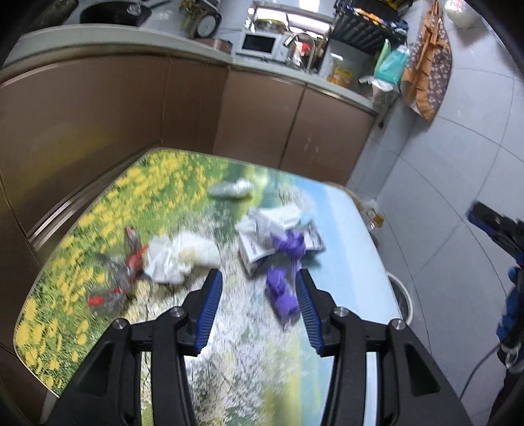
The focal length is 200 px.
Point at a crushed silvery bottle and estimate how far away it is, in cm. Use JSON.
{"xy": [230, 189], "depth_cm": 37.6}
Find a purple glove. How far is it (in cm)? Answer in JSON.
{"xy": [283, 288], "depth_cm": 23.1}
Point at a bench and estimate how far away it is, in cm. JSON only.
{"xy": [107, 209], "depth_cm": 28.4}
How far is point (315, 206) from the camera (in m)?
0.449
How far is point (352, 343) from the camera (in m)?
0.057
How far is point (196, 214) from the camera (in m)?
0.334
